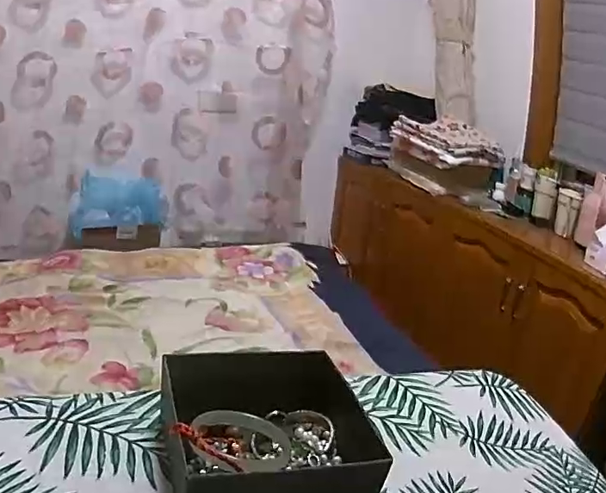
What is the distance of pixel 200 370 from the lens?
1.220ft

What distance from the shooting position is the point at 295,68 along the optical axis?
7.241 ft

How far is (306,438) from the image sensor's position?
0.365 metres

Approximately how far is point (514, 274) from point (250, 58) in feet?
4.334

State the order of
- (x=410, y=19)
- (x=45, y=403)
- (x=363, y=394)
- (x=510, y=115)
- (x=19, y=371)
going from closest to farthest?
(x=45, y=403)
(x=363, y=394)
(x=19, y=371)
(x=510, y=115)
(x=410, y=19)

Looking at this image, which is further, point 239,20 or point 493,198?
point 239,20

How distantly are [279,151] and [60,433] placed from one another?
6.630 feet

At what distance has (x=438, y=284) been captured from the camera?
1847 millimetres

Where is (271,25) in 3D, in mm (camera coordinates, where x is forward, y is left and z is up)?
(2127, 75, 942)

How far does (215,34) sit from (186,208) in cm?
75.7

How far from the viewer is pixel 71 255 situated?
1404 millimetres

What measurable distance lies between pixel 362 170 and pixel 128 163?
0.976 metres

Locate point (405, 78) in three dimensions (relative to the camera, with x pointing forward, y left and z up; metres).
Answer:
(2.410, -0.514, 0.798)

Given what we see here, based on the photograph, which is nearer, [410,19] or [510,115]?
[510,115]

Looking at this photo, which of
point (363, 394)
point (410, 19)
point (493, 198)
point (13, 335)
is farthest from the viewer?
point (410, 19)

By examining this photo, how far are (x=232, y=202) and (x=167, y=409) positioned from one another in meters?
1.973

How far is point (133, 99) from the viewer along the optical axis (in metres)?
2.013

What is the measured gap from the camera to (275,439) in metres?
0.356

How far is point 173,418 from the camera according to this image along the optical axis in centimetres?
29.9

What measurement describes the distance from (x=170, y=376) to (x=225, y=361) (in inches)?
1.66

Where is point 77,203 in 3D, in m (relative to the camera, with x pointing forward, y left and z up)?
(2.011, 0.894, 0.198)

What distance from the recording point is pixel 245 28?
2.089 metres

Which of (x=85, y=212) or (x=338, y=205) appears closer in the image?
(x=85, y=212)
